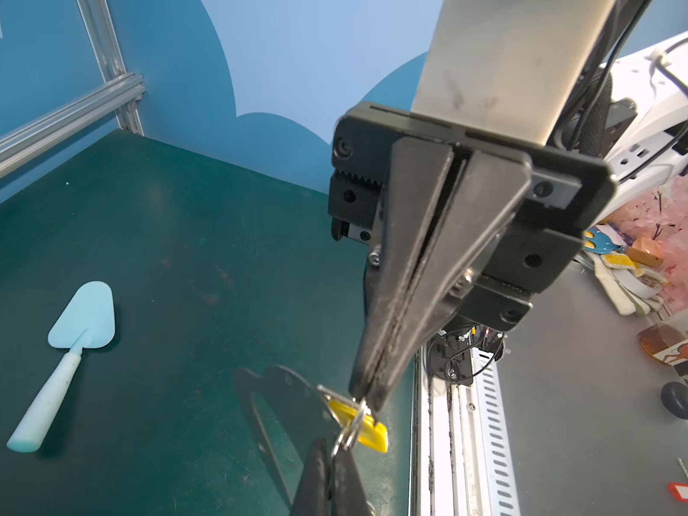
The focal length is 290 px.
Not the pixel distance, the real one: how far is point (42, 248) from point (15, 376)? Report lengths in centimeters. 19.7 centimeters.
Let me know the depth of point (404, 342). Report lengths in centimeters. 7.6 centimeters.
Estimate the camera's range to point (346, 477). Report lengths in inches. 2.8 inches.
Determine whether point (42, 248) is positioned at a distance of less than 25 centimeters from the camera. No.
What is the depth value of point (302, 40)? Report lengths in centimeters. 55.1 centimeters.
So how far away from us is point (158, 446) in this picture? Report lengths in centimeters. 29.5 centimeters.
